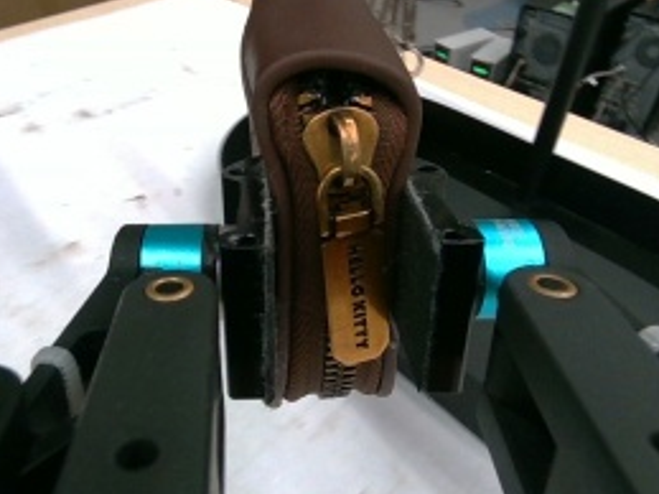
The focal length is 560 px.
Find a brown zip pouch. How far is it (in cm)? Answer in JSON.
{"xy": [326, 82], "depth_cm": 9.1}
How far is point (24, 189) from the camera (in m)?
0.34
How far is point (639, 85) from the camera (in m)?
1.45
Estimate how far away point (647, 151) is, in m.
0.39
